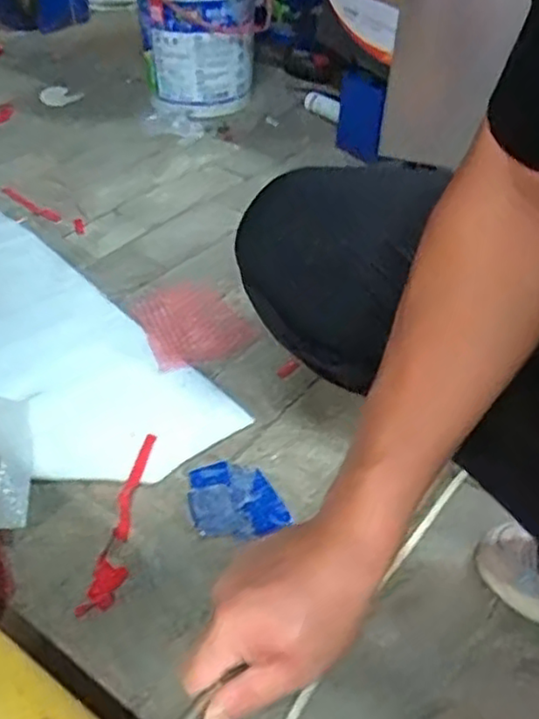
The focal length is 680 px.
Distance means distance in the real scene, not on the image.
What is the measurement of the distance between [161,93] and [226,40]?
0.676 feet

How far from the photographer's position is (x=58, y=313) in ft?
3.406

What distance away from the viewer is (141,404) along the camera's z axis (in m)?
0.888

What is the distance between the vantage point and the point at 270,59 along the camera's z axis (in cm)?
186.2

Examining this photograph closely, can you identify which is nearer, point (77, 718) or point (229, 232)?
point (77, 718)

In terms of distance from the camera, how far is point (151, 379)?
933mm

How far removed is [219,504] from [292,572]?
0.391 meters

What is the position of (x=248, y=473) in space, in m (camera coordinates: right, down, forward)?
(-0.025, 0.138, 0.819)

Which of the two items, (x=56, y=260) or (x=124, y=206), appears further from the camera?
(x=124, y=206)

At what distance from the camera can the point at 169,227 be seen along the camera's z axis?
1258 mm

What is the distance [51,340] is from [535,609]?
0.721 meters

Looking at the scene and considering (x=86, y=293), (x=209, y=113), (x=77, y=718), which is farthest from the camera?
(x=209, y=113)

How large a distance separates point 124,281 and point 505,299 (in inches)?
31.77

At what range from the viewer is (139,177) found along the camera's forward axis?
1.414 meters

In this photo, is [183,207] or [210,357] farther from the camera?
[183,207]

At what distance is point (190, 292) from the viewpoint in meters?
1.092

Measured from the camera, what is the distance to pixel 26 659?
0.523m

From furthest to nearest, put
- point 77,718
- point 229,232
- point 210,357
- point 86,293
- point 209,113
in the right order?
point 209,113, point 229,232, point 86,293, point 210,357, point 77,718

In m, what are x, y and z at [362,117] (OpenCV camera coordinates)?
(0.198, -0.514, 1.447)

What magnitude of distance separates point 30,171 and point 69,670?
1089 millimetres

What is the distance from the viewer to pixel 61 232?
4.003 feet

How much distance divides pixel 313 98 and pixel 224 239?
2.169 ft

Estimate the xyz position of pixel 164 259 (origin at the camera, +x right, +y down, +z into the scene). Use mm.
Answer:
(-180, -173, 1169)
